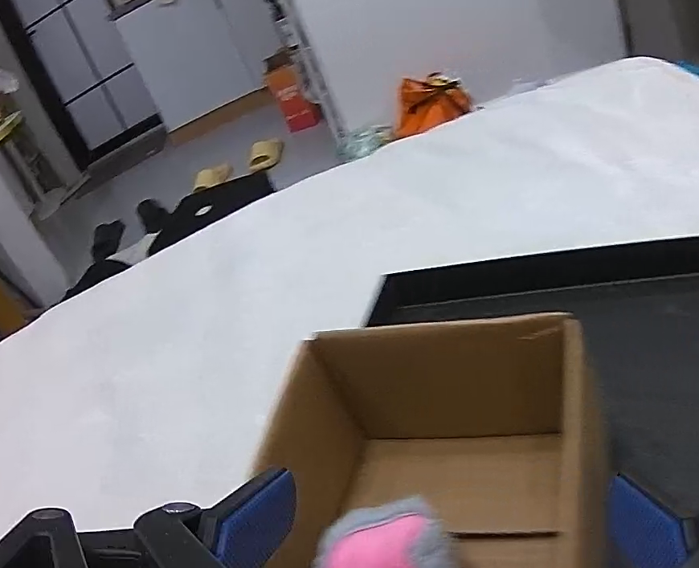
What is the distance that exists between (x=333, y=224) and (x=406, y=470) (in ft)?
1.190

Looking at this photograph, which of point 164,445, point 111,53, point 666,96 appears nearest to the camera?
point 164,445

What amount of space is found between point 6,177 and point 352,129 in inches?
87.11

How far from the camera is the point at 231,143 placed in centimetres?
250.1

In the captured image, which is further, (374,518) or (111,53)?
(111,53)

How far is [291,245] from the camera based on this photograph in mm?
668

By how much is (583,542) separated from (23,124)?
3562 millimetres

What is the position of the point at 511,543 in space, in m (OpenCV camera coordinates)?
(0.085, 0.141, 0.294)

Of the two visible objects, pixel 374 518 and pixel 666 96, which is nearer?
pixel 374 518

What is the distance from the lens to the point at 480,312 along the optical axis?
0.456 meters

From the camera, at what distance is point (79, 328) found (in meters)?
0.744

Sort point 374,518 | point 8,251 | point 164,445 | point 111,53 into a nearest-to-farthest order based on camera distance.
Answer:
point 374,518
point 164,445
point 8,251
point 111,53

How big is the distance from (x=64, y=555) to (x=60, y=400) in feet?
2.084

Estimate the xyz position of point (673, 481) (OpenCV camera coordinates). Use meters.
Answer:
(0.181, 0.111, 0.290)

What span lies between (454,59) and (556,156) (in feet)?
3.718

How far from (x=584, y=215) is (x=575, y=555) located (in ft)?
1.236

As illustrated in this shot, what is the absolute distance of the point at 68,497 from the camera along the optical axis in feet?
1.626

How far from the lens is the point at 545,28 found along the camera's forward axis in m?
1.598

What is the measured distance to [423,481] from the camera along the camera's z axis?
1.136 ft

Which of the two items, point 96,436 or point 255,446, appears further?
point 96,436

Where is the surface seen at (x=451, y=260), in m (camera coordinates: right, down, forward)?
(0.091, -0.021, 0.531)

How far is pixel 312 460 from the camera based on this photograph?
1.071ft

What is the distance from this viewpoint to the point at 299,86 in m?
2.214
